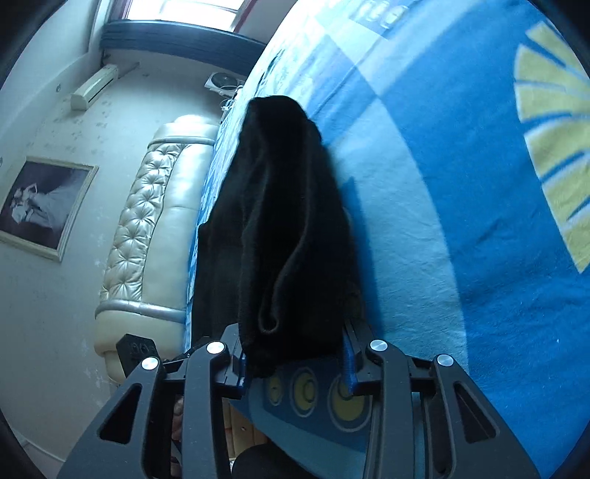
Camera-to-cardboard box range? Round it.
I'd need a view that shows the cardboard box, and this one doesn't.
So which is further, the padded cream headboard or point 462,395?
the padded cream headboard
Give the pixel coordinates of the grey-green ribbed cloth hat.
I can't spot any grey-green ribbed cloth hat.
